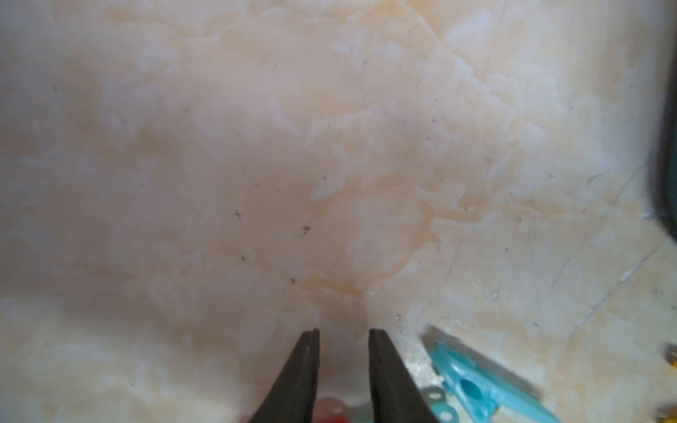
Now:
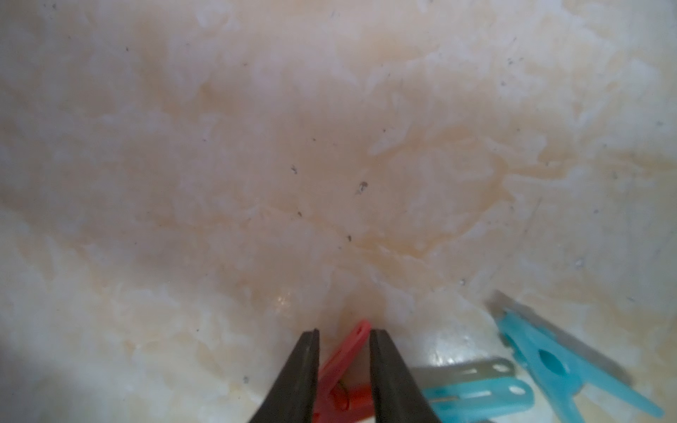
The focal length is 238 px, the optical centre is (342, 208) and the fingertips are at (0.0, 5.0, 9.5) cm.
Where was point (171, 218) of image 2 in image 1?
[104, 266]
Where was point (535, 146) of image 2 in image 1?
[456, 193]
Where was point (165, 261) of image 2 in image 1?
[97, 312]
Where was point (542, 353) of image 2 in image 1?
[464, 382]
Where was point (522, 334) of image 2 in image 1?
[448, 365]
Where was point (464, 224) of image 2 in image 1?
[398, 263]
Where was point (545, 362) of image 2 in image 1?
[467, 390]
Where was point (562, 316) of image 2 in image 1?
[483, 342]
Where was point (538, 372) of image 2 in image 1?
[463, 398]
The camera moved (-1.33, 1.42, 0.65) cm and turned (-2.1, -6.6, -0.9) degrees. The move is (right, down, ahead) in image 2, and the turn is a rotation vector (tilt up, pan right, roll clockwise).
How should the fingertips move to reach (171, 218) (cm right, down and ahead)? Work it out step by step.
Same point in image 1: (104, 266)
Lens distortion: small, but non-square pixels can throw off triangulation
Estimated depth ≈ 11.2 cm
Right of the camera = (x - centre x) · depth / focal length = (171 - 342) · 11.2 / 238 = -8.0 cm
Down from the camera = (y - centre y) · depth / focal length = (218 - 208) · 11.2 / 238 = 0.5 cm
Offset = (right, down, depth) - fingertips = (-8.0, 0.5, 11.2) - (0.0, 5.0, 9.5) = (-8.0, -4.5, 1.7) cm
Between the fingers? no
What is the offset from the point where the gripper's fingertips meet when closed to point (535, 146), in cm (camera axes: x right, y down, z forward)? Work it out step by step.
Same point in image 1: (456, 193)
Lens distortion: small
Without the rotation = (456, 193) rotated by (2.1, 6.6, 0.9) degrees = (493, 185)
Disparity in x = 493 - 535 = -42 px
Pixels from centre = 493 - 342 = 151 px
Depth = (focal length · move right - pixels from centre · move ahead) / disparity = (238 · (-1.33) - 151 · 0.65) / (-42) = (-316.54 - 98.15) / (-42) = -414.69 / (-42) = 9.9 cm
Right of the camera ≈ 8.0 cm
Down from the camera ≈ -2.4 cm
Offset = (right, down, depth) - fingertips = (8.0, -2.4, 9.9) - (0.0, 5.0, 9.5) = (8.0, -7.4, 0.4) cm
Between the fingers? no
